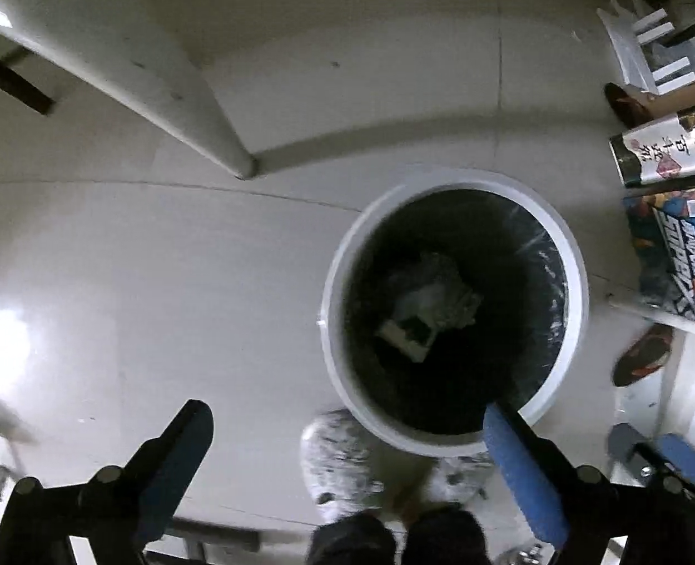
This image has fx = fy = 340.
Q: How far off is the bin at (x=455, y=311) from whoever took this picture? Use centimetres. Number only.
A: 45.5
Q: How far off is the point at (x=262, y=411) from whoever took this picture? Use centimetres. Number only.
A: 53.3
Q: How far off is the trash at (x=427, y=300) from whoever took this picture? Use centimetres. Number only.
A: 45.0
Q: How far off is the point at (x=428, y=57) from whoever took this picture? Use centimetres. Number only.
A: 51.9
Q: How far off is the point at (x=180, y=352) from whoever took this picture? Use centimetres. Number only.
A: 52.3
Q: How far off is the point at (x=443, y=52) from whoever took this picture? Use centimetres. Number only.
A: 51.9
